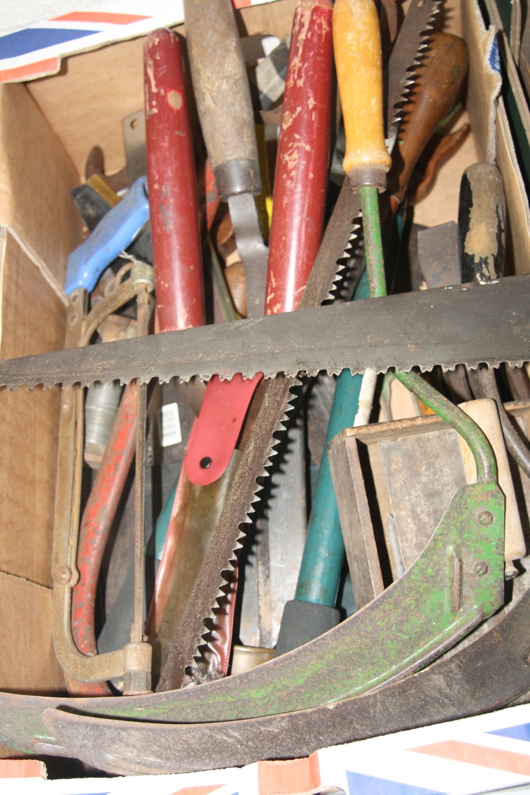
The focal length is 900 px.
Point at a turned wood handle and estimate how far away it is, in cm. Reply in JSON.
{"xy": [427, 103], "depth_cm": 59.5}
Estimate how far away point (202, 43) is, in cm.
56.2
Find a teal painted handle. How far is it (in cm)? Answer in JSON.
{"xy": [326, 502], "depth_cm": 55.3}
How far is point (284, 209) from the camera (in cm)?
54.5
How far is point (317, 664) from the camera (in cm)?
45.9
